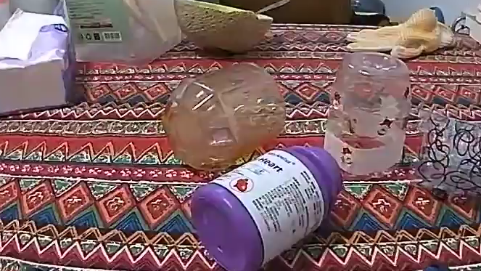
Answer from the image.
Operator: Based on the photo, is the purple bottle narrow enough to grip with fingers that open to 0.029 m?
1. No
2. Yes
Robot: 1
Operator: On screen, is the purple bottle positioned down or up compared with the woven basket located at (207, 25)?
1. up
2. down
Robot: 2
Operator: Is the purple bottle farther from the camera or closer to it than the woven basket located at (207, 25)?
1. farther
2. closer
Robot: 2
